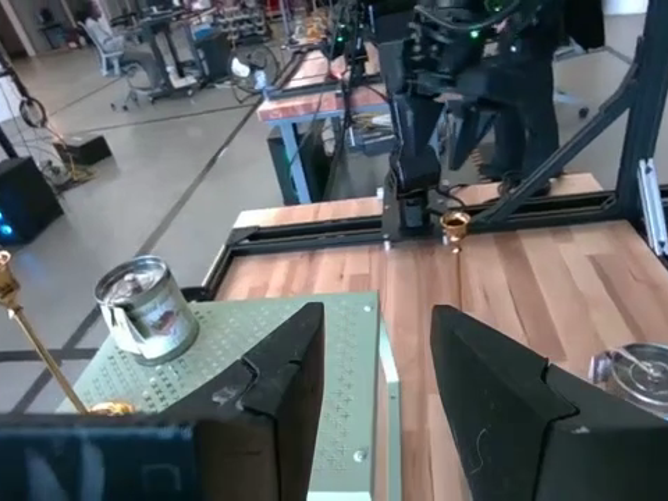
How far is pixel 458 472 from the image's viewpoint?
47.6 centimetres

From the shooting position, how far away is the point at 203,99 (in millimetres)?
5121

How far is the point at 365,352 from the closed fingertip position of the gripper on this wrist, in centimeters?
33.9

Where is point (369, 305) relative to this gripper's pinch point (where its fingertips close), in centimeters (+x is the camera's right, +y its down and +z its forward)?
(2.8, 4.0, 38.3)

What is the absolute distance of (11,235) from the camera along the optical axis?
9.978 ft

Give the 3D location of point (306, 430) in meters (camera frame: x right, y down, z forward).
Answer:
(-0.005, 0.033, 0.082)

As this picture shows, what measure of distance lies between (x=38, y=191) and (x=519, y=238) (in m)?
3.422

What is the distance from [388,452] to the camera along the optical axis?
0.507 meters

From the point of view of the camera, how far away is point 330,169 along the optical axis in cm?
260.6

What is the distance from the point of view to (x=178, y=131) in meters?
4.485

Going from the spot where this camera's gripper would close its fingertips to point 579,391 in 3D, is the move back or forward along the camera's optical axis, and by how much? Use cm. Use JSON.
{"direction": "back", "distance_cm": 4.5}

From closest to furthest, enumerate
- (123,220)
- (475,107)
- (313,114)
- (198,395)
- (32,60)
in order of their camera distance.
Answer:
(198,395)
(475,107)
(313,114)
(123,220)
(32,60)

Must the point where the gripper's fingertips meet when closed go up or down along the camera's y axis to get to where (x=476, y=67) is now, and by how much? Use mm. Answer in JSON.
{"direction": "up", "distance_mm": 192}

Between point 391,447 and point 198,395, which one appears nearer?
point 198,395

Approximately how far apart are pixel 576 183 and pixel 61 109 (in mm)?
5474

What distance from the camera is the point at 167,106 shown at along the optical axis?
5.113m

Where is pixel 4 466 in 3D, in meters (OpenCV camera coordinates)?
(-0.027, 0.017, 0.036)

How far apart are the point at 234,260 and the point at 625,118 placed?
2.414 feet

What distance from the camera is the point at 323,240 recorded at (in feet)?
2.877

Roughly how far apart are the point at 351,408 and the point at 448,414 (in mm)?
310

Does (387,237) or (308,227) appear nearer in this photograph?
(387,237)

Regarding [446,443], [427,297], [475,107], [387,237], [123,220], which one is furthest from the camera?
[123,220]

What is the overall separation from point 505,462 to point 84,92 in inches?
246.52

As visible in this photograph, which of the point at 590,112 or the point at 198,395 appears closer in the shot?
the point at 198,395

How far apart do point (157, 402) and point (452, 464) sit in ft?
1.033

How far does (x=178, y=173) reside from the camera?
143.11 inches

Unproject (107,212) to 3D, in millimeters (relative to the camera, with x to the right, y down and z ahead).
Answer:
(-1648, -279, 3288)
